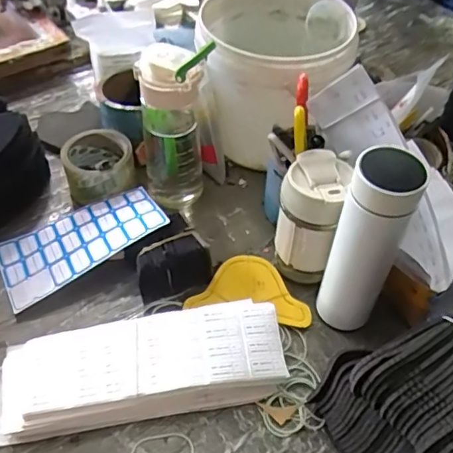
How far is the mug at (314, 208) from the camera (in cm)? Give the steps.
Opposite edges: (326, 149), (289, 279)
True size ~ 15.7 cm
Size in the image = sqrt((326 - 289)**2 + (279 - 149)**2) = 135 px
Focal length ~ 520 px
Depth = focal length * true size / size in the image = 520 * 15.7 / 135 = 60.5 cm
